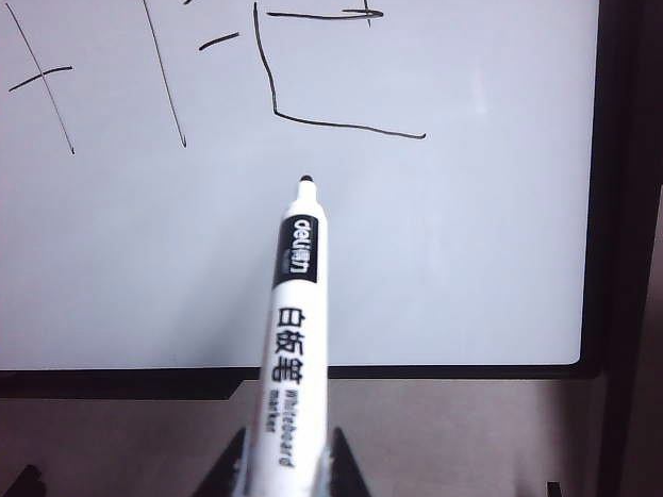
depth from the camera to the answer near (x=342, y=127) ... 0.330 m.
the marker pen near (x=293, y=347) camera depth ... 0.105 m.
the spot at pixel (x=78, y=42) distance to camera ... 0.333 m.
